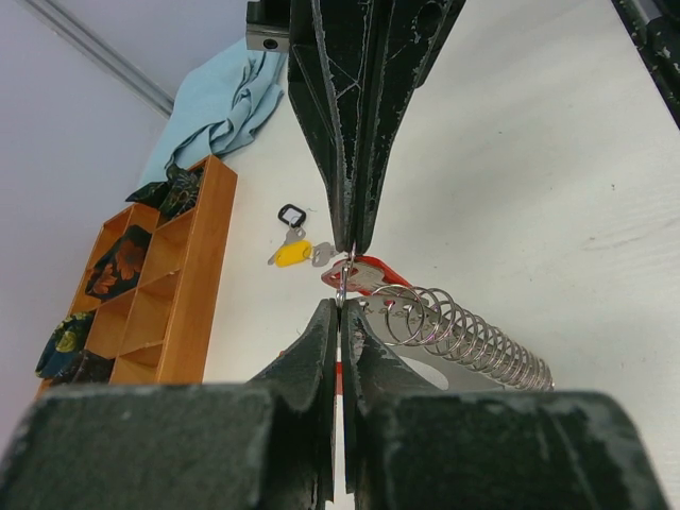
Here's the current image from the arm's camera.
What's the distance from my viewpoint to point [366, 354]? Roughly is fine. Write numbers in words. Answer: nine centimetres
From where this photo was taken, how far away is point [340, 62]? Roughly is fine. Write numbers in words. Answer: twelve centimetres
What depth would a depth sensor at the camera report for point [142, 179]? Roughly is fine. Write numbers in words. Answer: seventy-one centimetres
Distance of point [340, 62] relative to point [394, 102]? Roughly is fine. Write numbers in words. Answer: two centimetres
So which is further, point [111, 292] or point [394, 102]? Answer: point [111, 292]
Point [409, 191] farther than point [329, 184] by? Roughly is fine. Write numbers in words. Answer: twenty-one centimetres
